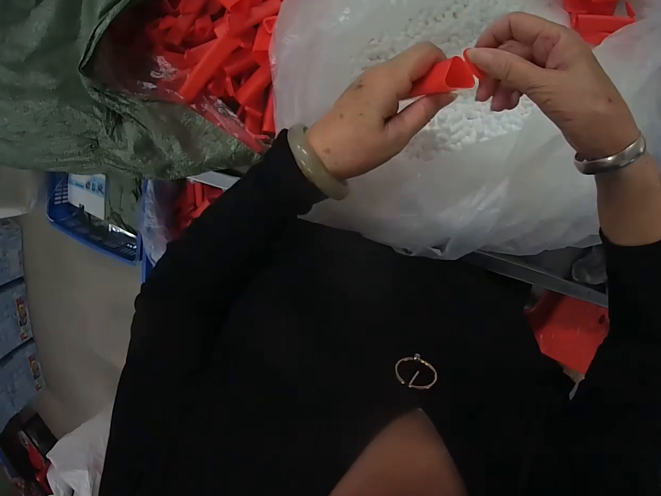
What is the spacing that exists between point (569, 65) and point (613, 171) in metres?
0.08

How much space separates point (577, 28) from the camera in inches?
9.97

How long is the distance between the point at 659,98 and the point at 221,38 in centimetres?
47.5

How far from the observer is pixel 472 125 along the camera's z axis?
1.123 ft

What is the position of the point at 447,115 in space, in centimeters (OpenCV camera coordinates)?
(13.3, -15.9, 34.8)

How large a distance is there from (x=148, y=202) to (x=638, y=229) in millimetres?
1010

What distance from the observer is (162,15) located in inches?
11.62

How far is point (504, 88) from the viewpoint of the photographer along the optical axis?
0.19 m

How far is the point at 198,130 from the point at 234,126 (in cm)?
4.6

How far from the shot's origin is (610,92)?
120 mm

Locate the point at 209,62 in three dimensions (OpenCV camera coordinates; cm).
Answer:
(-14.8, -20.4, 30.9)

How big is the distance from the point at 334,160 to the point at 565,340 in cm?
67.9

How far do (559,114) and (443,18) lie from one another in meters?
0.28

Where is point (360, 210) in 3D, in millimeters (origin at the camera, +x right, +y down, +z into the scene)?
(30, -37, 322)

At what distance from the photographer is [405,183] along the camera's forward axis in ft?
1.04

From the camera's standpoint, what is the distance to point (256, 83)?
350 mm

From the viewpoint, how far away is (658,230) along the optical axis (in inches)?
5.41

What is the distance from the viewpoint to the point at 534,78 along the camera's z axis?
5.78 inches
